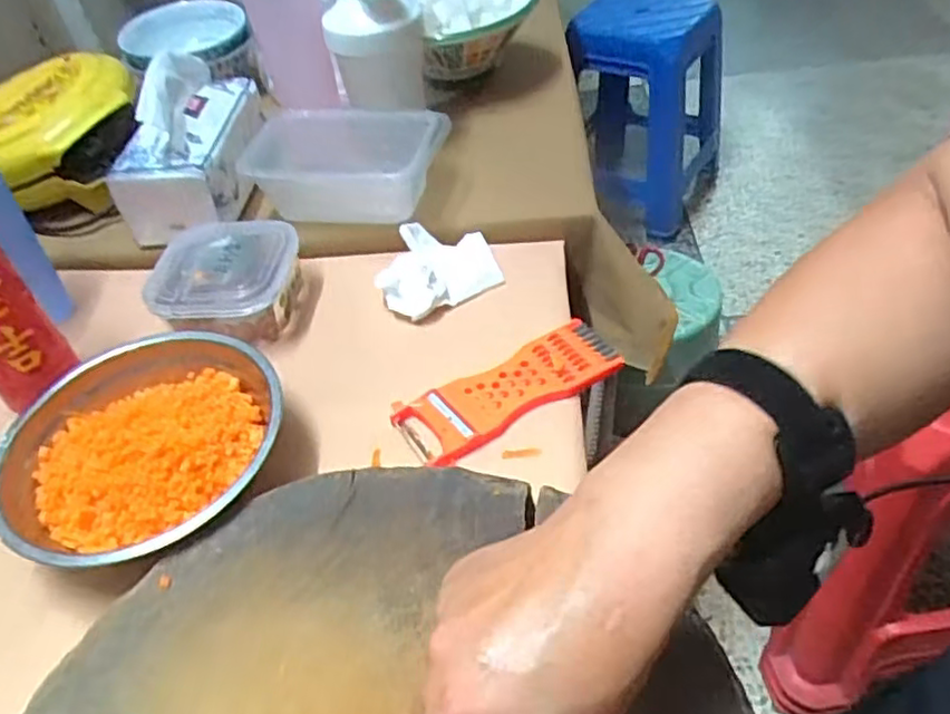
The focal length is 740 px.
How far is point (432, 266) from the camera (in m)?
0.614
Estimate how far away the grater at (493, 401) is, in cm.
54.3
